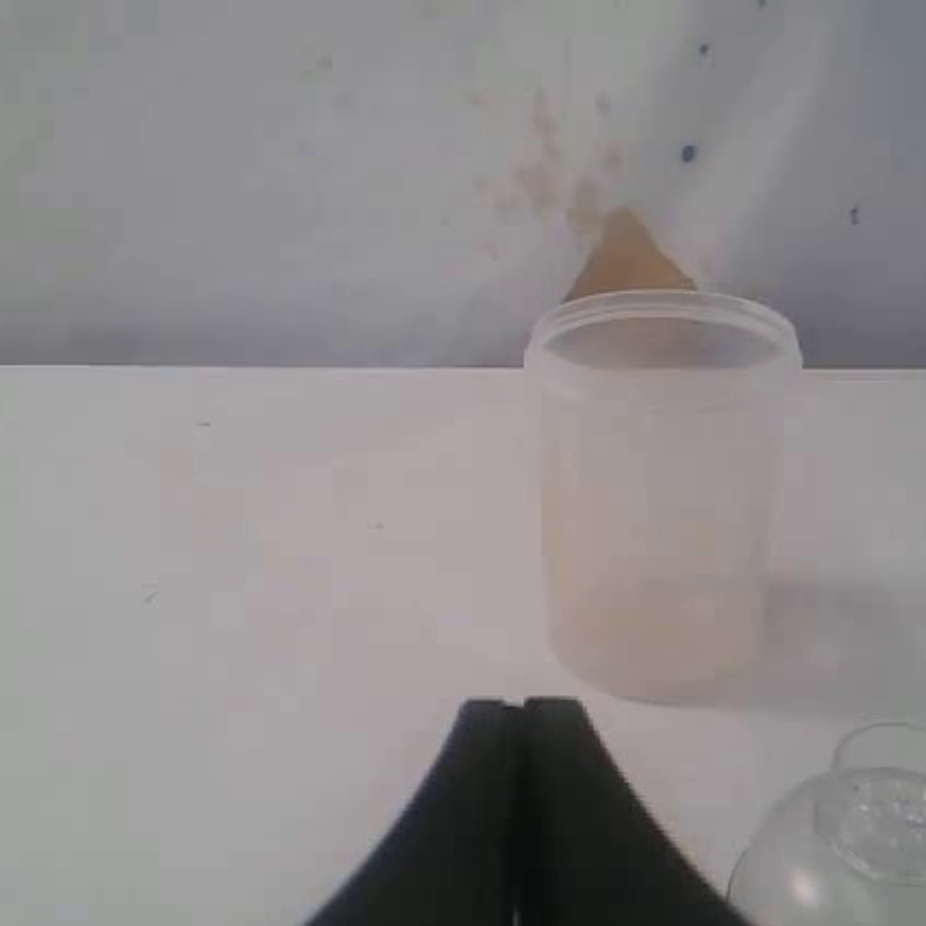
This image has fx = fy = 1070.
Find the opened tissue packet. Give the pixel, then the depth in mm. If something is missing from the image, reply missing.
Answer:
missing
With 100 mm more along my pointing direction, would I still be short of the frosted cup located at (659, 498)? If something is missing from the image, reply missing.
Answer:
Yes
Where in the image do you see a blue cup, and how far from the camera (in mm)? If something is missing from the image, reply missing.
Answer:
missing
